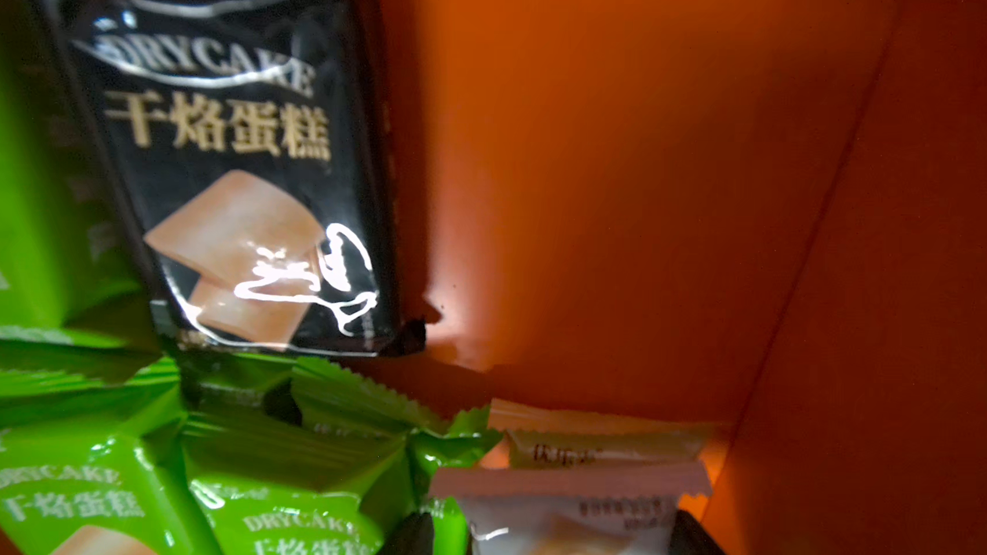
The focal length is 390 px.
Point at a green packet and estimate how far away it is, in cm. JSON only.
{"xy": [304, 497], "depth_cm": 8.2}
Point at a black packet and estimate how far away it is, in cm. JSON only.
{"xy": [223, 82], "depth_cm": 6.0}
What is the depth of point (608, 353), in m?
0.099
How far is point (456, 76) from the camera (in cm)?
7.6
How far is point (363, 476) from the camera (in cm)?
8.4
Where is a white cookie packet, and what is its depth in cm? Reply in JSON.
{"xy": [570, 531], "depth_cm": 8.2}
